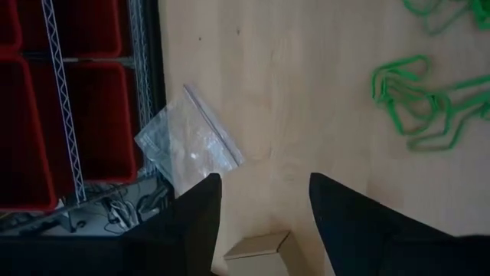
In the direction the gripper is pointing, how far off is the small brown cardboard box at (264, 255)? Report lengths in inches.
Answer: Around 6.6 inches forward.
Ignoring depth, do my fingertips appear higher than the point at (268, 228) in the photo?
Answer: Yes.
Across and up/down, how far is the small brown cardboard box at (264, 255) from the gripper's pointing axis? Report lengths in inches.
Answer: It's 0.5 inches right and 8.2 inches down.
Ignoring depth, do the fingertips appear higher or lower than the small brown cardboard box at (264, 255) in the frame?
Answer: The fingertips are higher in the frame.
